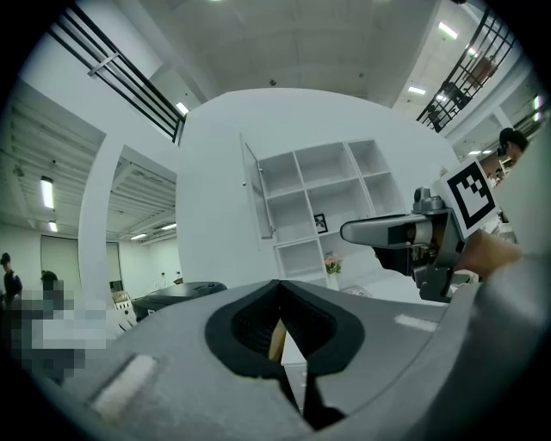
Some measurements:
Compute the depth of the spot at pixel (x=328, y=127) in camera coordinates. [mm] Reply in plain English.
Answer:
1126 mm, roughly.
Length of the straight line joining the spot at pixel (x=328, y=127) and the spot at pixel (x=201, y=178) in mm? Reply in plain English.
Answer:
1457 mm
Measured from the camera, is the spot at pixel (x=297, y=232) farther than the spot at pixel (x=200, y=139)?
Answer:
no
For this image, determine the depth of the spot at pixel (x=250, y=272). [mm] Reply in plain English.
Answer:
Looks like 1062 mm.
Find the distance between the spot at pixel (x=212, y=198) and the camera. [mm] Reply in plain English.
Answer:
It's 1224 mm away.
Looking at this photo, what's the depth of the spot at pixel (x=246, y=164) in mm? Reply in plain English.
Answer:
Around 615 mm.
